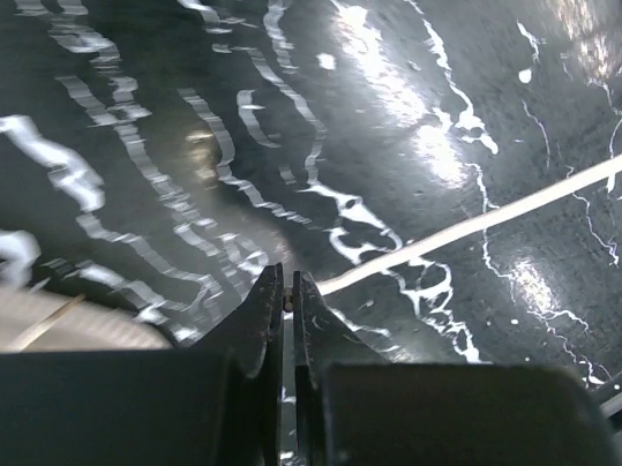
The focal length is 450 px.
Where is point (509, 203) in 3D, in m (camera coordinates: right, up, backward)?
(0.099, 0.015, -0.226)

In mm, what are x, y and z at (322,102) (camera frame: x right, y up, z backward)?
(5, 57, -196)

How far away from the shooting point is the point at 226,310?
23.1 cm

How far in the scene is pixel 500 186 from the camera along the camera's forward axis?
8.73 inches

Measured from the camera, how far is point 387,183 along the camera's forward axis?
0.703ft

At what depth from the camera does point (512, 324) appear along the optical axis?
0.26 meters

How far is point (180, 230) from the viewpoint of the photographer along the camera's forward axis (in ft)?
0.69

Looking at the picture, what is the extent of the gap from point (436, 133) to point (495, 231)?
6.2cm

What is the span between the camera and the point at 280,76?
0.622 ft

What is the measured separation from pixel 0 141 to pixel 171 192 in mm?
74

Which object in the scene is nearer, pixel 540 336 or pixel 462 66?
pixel 462 66

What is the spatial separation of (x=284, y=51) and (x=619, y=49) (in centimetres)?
15.1

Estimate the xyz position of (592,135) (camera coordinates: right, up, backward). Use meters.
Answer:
(0.135, 0.047, -0.217)

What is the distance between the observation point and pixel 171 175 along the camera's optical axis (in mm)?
200

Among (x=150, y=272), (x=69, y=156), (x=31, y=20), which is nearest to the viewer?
(x=31, y=20)

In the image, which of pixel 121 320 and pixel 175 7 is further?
pixel 121 320

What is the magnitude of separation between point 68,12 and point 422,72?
0.15m

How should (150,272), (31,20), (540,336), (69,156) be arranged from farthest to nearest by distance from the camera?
(540,336)
(150,272)
(69,156)
(31,20)

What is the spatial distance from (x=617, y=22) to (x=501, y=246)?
0.369 feet

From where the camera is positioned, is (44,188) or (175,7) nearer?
(175,7)

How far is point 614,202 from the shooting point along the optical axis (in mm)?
233

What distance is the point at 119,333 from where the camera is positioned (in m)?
0.21

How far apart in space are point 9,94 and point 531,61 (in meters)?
0.22
